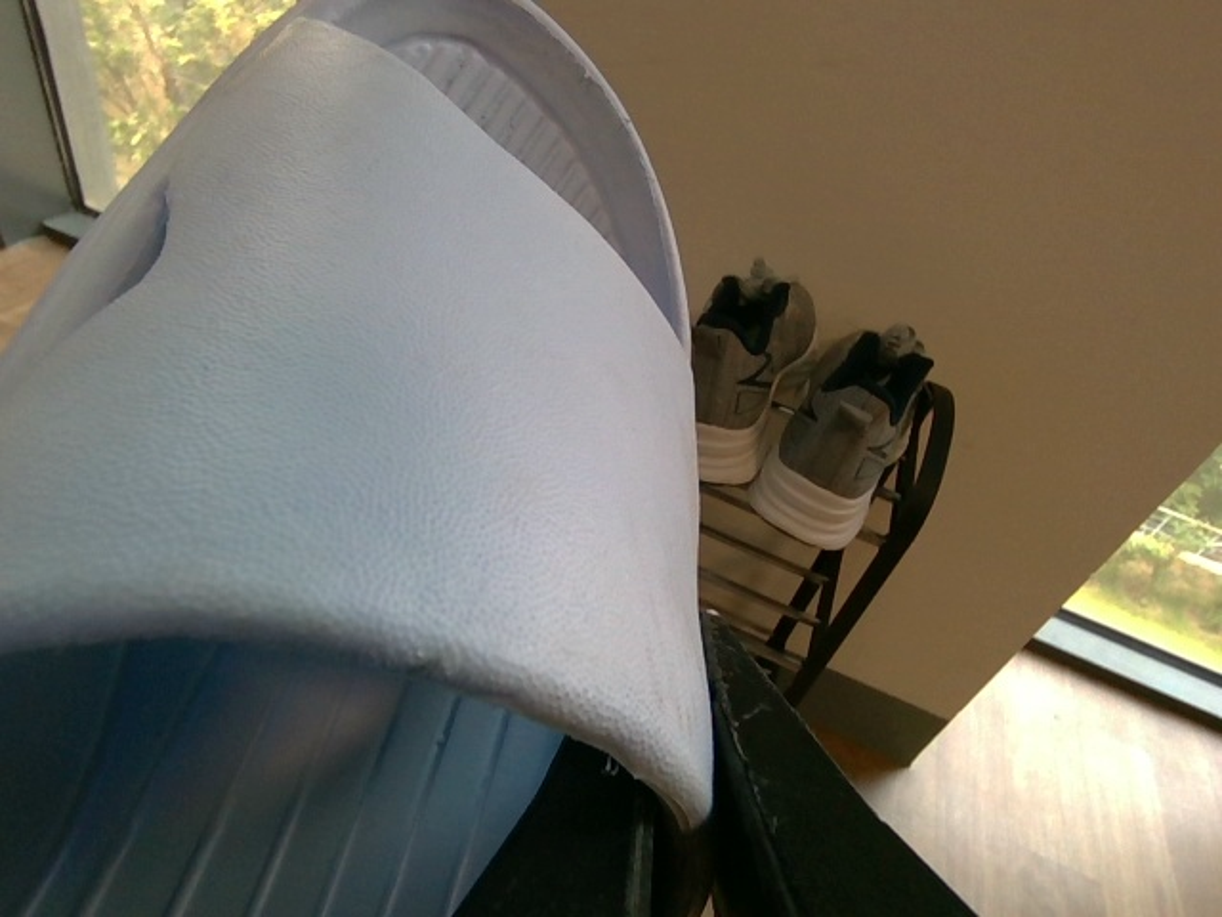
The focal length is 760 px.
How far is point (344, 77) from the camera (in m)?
0.10
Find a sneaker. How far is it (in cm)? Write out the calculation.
Pixel: (753, 339)
Opposite edges: (754, 264), (754, 476)
Size in the image = 476 - 264 = 212 px
Actual size ≈ 15.7 cm
Depth = focal length × actual size / size in the image = 760 × 15.7 / 212 = 56.3 cm
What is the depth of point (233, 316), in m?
0.07
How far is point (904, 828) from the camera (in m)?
0.85
